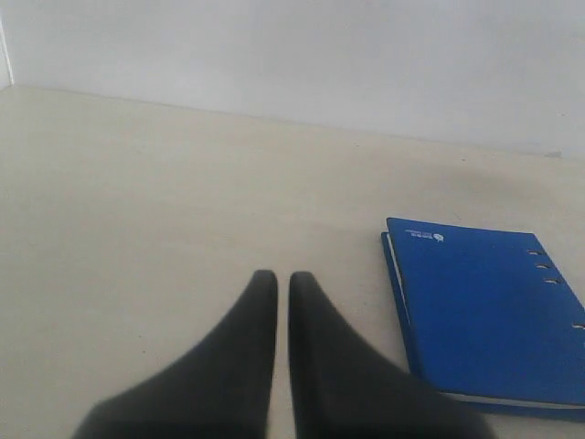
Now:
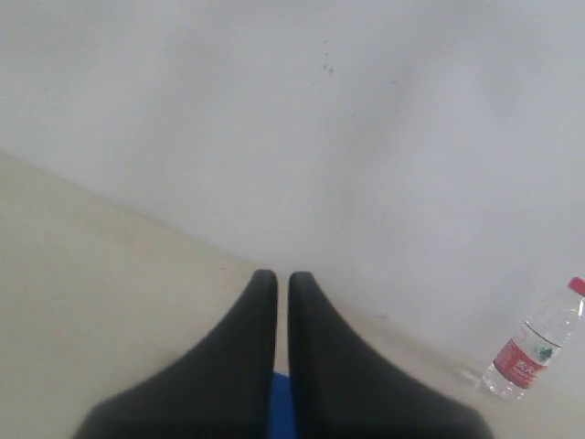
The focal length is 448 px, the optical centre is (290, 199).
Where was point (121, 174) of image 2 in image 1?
[230, 83]
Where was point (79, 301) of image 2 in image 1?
[230, 204]
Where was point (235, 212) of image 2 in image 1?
[353, 87]
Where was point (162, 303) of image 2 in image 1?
[306, 191]
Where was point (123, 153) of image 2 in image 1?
[225, 60]
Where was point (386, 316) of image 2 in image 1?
[557, 155]
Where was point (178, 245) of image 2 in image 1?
[305, 138]
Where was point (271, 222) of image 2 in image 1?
[395, 86]
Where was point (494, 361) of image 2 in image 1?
out of view
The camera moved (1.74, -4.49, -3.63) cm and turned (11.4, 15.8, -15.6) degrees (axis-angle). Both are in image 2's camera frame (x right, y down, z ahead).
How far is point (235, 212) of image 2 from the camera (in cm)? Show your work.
Match in image 1: (353, 87)
Lens distortion: small
Without the rotation = (353, 87) rotated by (-11.4, -15.8, 15.6) degrees = (245, 182)
Shift in y = 182 − 212 = -30 px
Pixels from centre = 182 − 199 = -17 px
Depth = (focal length × move down − pixels from centre × move ahead) / shift = (448 × (-4.49) − (-17) × (-3.63)) / (-30) = (-2011.52 − 61.71) / (-30) = -2073.23 / (-30) = 69.1 cm
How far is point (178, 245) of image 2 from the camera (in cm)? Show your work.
Match in image 1: (305, 138)
Lens distortion: small
Without the rotation = (305, 138) rotated by (-11.4, -15.8, 15.6) degrees = (185, 216)
Shift in y = 216 − 245 = -29 px
Pixels from centre = 216 − 199 = 17 px
Depth = (focal length × move down − pixels from centre × move ahead) / shift = (448 × (-4.49) − 17 × (-3.63)) / (-29) = (-2011.52 − (-61.71)) / (-29) = -1949.81 / (-29) = 67.2 cm
